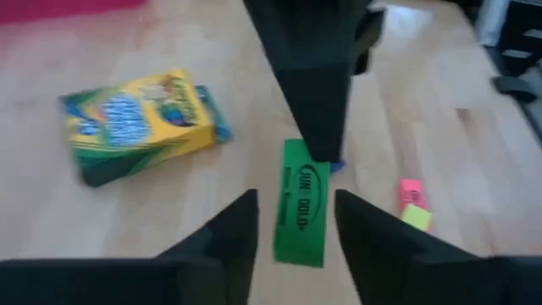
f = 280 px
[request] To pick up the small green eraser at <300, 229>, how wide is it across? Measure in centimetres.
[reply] My estimate is 1.7 cm.
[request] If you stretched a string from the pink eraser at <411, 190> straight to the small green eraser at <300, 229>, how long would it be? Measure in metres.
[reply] Roughly 0.180 m in a straight line.
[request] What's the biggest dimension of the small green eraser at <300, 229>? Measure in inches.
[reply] I'd guess 1.6 in.
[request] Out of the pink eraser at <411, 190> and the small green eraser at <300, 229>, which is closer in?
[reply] The small green eraser sits closer.
